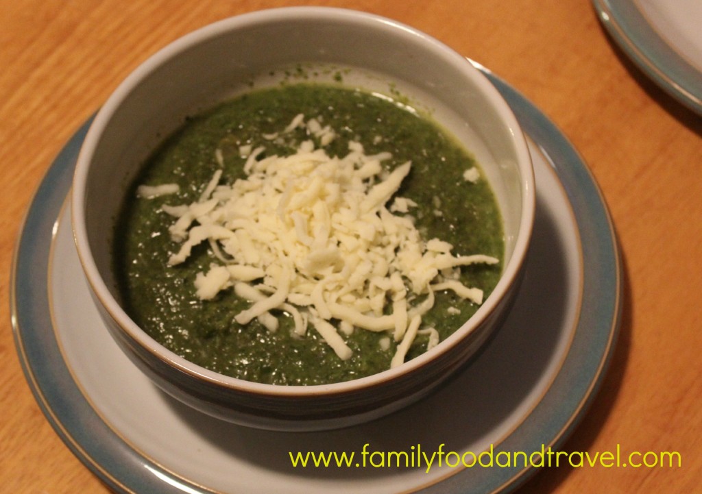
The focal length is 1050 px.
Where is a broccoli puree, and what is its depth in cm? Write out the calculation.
Position in the image: (214, 316)
Opposite edges: (119, 283), (481, 179)
Span in the image = √((481 - 119)² + (283 - 179)²) = 377 px
Real span ≈ 13.7 cm
Distance = focal length × real span / span in the image = 1050 × 13.7 / 377 = 38.2 cm
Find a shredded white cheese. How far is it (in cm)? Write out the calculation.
Position in the image: (321, 243)
Opposite edges: (141, 187), (480, 297)
Span in the image = √((480 - 141)² + (297 - 187)²) = 356 px
Real span ≈ 12.4 cm
Distance = focal length × real span / span in the image = 1050 × 12.4 / 356 = 36.6 cm
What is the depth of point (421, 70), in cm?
38.9
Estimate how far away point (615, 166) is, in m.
0.420
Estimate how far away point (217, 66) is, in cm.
39.5
